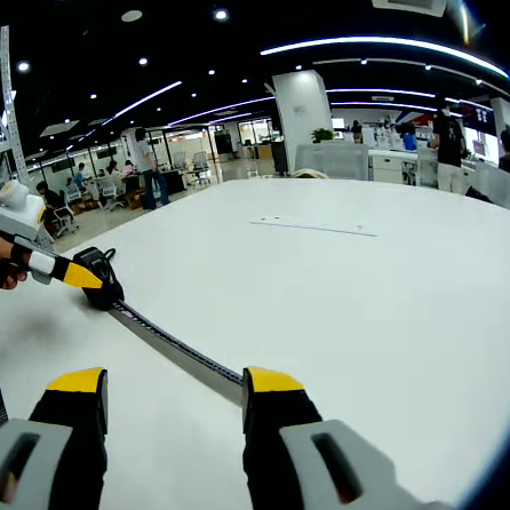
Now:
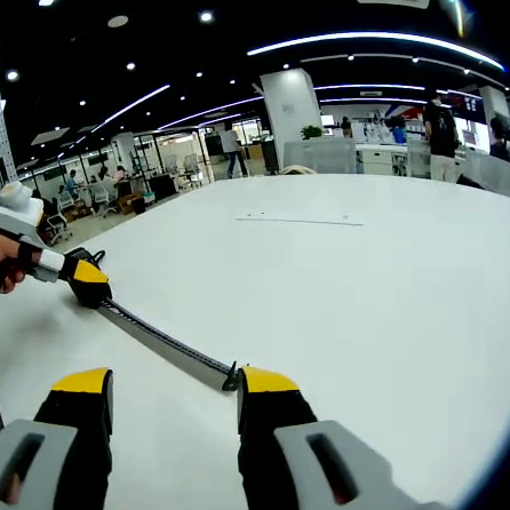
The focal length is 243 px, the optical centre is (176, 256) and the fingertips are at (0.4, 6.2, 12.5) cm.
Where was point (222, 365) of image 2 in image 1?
[224, 369]
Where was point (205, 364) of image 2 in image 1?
[208, 367]
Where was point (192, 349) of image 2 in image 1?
[195, 351]
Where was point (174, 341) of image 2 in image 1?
[178, 342]
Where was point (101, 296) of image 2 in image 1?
[111, 298]
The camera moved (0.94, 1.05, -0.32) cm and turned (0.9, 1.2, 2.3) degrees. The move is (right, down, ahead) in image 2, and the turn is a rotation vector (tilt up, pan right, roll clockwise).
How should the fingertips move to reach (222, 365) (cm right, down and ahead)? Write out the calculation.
In image 1: (224, 369)
Lens distortion: too large to triangulate
Estimated depth ~ 18.4 cm
Right of the camera ~ 3.8 cm
Down from the camera ~ 9.0 cm
From the fingertips = (right, down, depth) - fingertips = (3.8, 9.0, 18.4) - (0.4, 6.2, 12.5) = (3.4, 2.8, 5.9) cm
Would closing now pinch that exact spot? no
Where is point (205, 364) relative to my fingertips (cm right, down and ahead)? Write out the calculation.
In image 1: (208, 367)
Lens distortion: too large to triangulate
Estimated depth ~ 19.2 cm
Right of the camera ~ 2.5 cm
Down from the camera ~ 9.2 cm
From the fingertips = (right, down, depth) - fingertips = (2.5, 9.2, 19.2) - (0.4, 6.2, 12.5) = (2.1, 3.0, 6.7) cm
Would closing now pinch that exact spot? no
